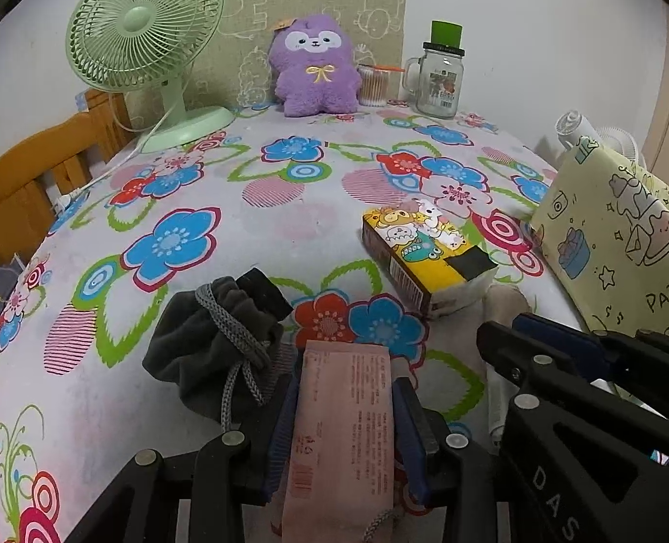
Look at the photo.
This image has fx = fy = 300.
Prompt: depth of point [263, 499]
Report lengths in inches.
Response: The camera is 2.3 in from point [263, 499].

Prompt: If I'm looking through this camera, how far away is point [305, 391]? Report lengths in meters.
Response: Approximately 0.115 m.

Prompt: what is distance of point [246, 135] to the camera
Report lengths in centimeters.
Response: Approximately 37.0 cm.

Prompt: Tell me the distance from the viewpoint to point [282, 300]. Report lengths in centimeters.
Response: Roughly 12.9 cm.

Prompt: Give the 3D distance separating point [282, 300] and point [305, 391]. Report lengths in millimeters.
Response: They're about 40 mm apart.

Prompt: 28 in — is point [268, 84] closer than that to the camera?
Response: yes

